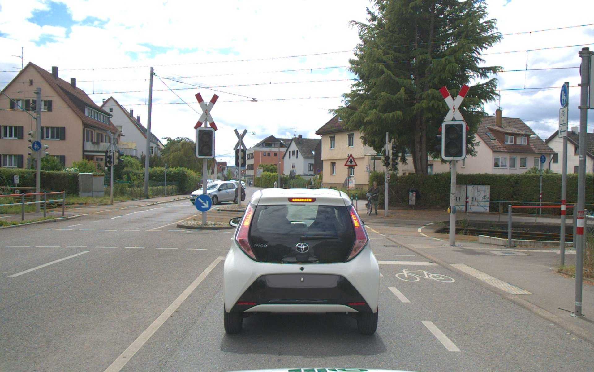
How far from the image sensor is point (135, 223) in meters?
18.9

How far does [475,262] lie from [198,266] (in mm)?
5601

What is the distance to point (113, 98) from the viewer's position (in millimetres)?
79239

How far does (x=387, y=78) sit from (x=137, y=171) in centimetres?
3590

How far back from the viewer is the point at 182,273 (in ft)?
27.9

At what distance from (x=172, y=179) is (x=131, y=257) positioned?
148 feet

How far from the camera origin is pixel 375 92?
1089 inches

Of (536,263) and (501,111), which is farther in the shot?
(501,111)

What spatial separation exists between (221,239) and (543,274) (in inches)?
323

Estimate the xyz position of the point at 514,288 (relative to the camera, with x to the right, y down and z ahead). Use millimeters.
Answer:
(3249, 1533, 7652)

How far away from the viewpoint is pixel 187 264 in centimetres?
944

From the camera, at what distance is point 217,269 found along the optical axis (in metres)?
8.84

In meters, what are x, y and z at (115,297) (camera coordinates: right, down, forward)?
(-2.50, 1.46, 6.68)

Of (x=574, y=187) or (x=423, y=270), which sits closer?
(x=423, y=270)

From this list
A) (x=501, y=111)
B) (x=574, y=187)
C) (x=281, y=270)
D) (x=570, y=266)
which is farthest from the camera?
(x=501, y=111)

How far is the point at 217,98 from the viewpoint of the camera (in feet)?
56.8

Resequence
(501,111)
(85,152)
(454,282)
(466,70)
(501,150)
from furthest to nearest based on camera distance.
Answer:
(501,111) > (501,150) > (85,152) > (466,70) > (454,282)

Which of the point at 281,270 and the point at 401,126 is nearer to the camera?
the point at 281,270

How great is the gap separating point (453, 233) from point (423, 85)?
44.8 ft

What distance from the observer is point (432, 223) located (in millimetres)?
22483

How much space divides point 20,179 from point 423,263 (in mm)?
26027

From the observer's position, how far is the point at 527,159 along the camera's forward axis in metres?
60.6

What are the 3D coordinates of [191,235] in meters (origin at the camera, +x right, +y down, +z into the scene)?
(-3.22, 1.46, 14.57)
